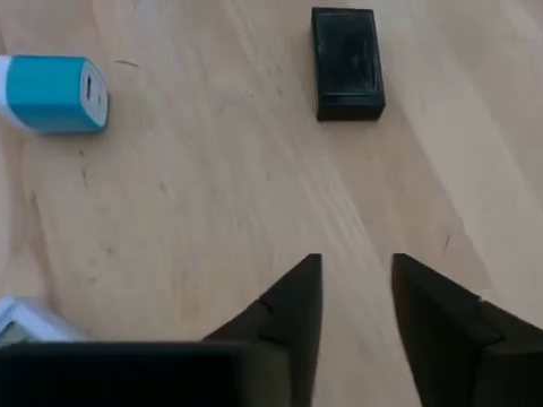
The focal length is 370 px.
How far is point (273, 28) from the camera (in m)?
0.209
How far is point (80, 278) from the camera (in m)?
0.159
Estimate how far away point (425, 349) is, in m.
0.077
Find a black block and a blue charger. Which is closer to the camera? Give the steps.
Black block: at (346, 76), depth ≈ 18.5 cm
Blue charger: at (53, 94), depth ≈ 15.5 cm
Comparison: 15.5 < 18.5
Closer to the camera: blue charger
